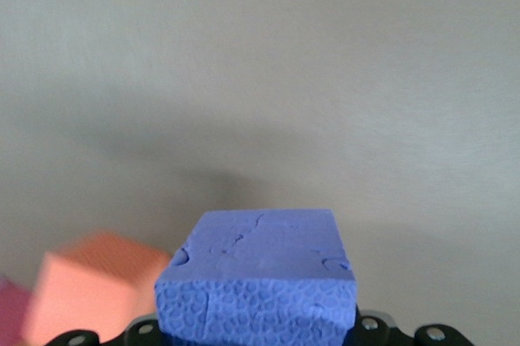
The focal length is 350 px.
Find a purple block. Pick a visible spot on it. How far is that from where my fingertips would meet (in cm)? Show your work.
Where the fingertips would meet: pixel (268, 288), depth ~ 16.4 cm
Purple block: pixel (259, 281), depth ~ 10.8 cm
Ahead = object depth - fingertip depth = 10.8 - 16.4 = -5.6 cm
Right of the fingertips ~ 0.1 cm
Down from the fingertips ~ -2.2 cm
Total distance = sqrt(ahead**2 + right**2 + down**2) = sqrt((-5.6)**2 + 0.1**2 + (-2.2)**2) = 6.0 cm
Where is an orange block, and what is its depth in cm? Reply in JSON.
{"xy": [95, 281], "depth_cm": 22.0}
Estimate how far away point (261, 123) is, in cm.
26.3
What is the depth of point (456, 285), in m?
0.26
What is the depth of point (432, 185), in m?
0.26
